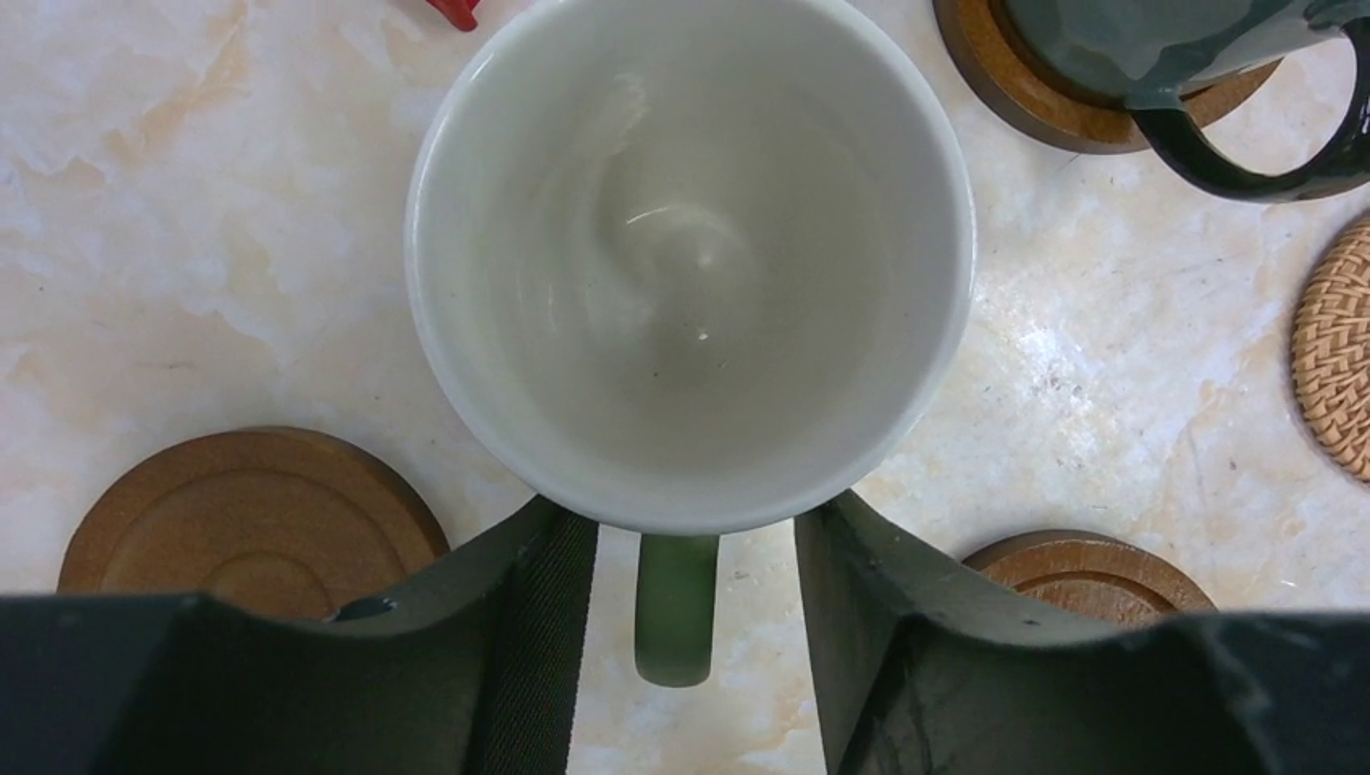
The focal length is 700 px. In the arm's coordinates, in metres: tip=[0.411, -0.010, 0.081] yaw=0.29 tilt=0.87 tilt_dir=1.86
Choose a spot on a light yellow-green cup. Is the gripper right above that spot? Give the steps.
Light yellow-green cup: at (692, 260)
Going straight down, the gripper lands at: (696, 478)
Offset right in the picture ≈ -0.001 m
Offset up in the picture ≈ 0.045 m
Picture right, in the arm's axes = (cos(yaw), sin(yaw)) = (cos(0.29), sin(0.29)) = (0.958, 0.286)
Picture up, in the arm's axes = (-sin(yaw), cos(yaw)) = (-0.286, 0.958)
Move = offset right × picture right + offset up × picture up = -0.001 × (0.958, 0.286) + 0.045 × (-0.286, 0.958) = (-0.014, 0.043) m
Target = tip + move = (0.411, -0.010) + (-0.014, 0.043) = (0.397, 0.033) m
Length of the move = √((-0.014)² + 0.043²) = 0.045 m
Lined up (within 0.02 m)? 0.045 ≥ 0.02, so no
